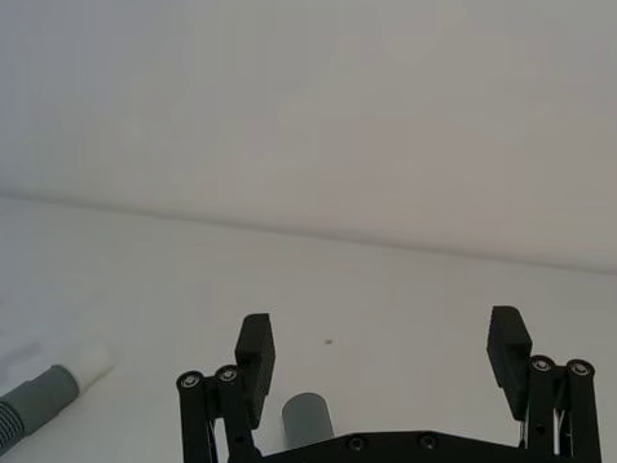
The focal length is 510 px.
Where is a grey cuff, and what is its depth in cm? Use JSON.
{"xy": [43, 398], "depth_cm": 29.2}
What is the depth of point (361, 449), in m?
0.114
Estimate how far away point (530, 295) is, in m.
0.397
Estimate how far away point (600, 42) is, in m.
0.350
